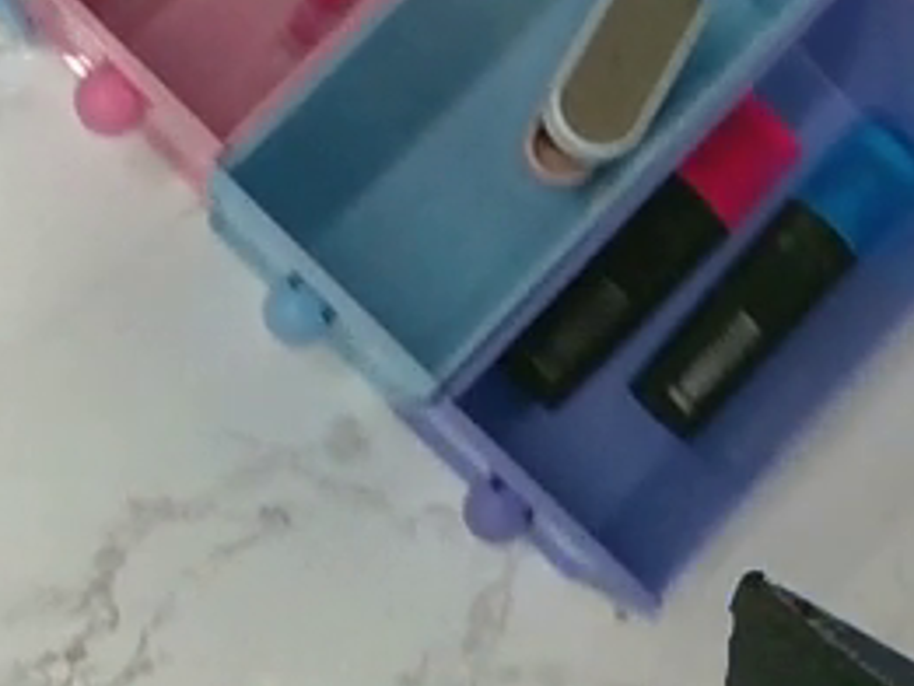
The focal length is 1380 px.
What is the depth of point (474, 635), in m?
0.403
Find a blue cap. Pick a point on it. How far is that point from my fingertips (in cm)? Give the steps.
Where the fingertips would meet: pixel (337, 618), depth ≈ 14.9 cm
Blue cap: pixel (870, 176), depth ≈ 39.6 cm
Ahead = object depth − fingertip depth = 39.6 − 14.9 = 24.7 cm
Right of the fingertips ≈ 15.1 cm
Down from the fingertips ≈ -9.3 cm
Total distance = √(ahead² + right² + down²) = √(24.7² + 15.1² + (-9.3)²) = 30.4 cm
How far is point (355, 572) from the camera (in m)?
0.400
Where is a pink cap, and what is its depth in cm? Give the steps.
Position in the image: (747, 159)
Edges: (705, 199), (782, 122)
Size in the image = √((782 − 705)² + (199 − 122)²) = 109 px
Real size ≈ 3.2 cm
Distance from the camera = focal length × real size / size in the image = 1380 × 3.2 / 109 = 40.5 cm
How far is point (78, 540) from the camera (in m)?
0.392
